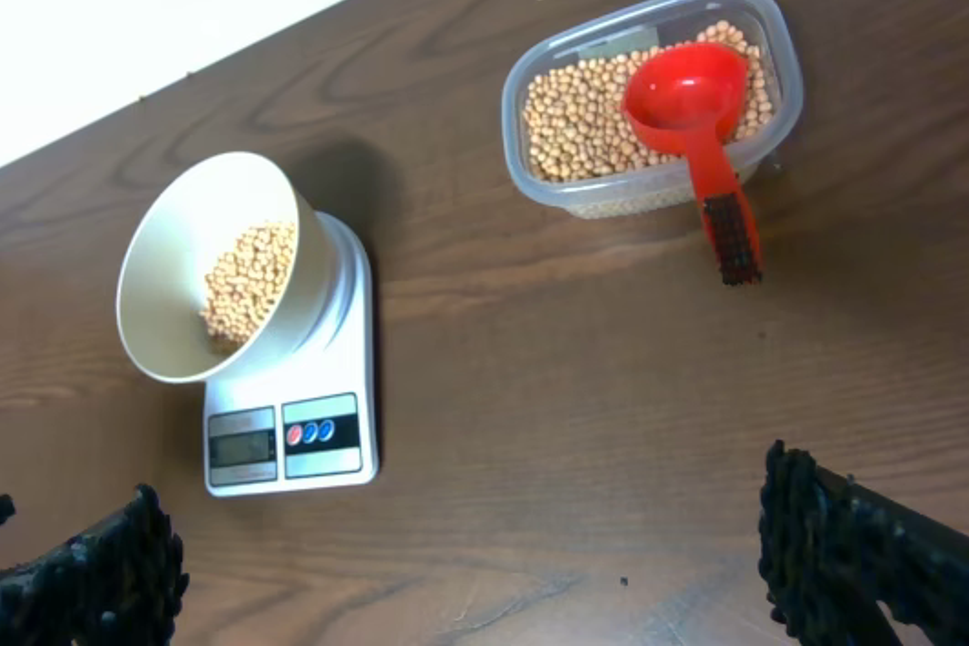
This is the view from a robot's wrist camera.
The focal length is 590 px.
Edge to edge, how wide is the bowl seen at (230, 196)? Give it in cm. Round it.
16 cm
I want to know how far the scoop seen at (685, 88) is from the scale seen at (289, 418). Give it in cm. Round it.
34 cm
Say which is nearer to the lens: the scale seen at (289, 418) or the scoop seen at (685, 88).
the scoop
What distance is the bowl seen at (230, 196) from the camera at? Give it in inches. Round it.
18 in
